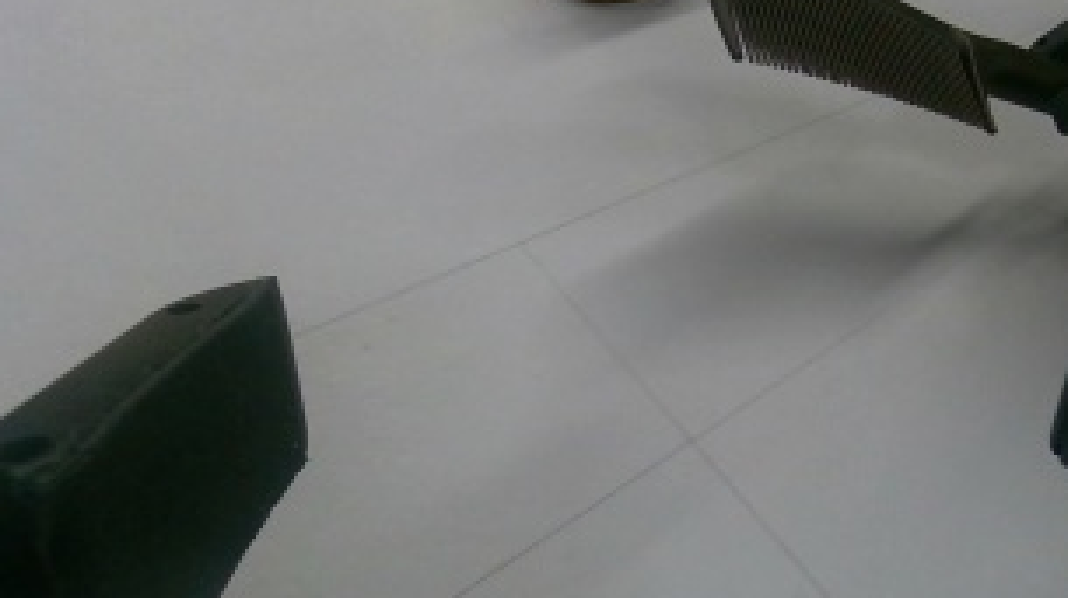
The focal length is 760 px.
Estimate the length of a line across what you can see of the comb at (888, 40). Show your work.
Real span ≈ 3.1 cm
Edge pixels: (874, 92), (899, 4)
Span in pixels = √((899 - 874)² + (92 - 4)²) = 91 px
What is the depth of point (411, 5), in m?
0.329
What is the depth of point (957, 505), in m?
0.242
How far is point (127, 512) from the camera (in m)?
0.060
